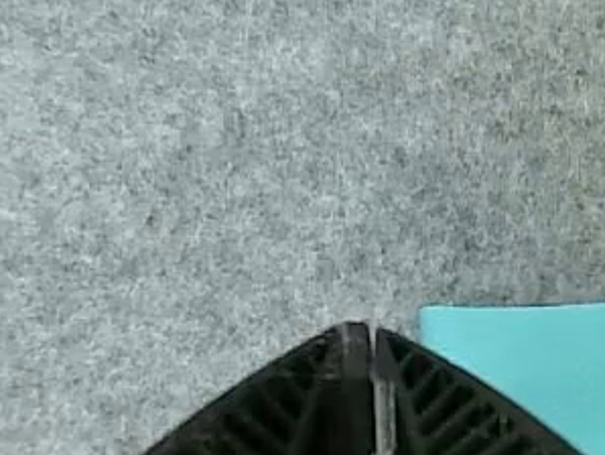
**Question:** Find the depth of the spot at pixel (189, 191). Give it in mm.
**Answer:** 202 mm

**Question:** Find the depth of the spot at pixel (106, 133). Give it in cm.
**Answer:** 20.1 cm

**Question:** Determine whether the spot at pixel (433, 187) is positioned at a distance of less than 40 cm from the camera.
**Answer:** yes

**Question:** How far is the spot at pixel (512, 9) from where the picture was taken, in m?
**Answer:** 0.212 m

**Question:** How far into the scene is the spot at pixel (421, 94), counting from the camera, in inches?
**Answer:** 8.2 in

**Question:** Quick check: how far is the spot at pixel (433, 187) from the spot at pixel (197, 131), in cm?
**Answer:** 5.4 cm

